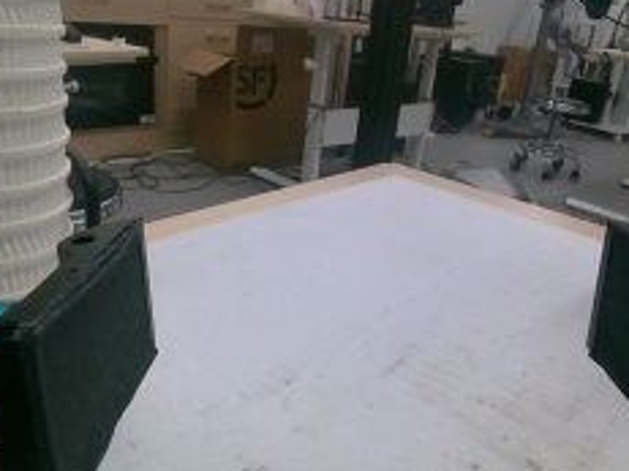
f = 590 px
the point at (292, 224) vs the point at (221, 74), which is further away
the point at (221, 74)

closer to camera: the point at (295, 333) or the point at (142, 205)?
the point at (295, 333)

Distance from camera to the point at (611, 205): does it exceed 700 centimeters?
no

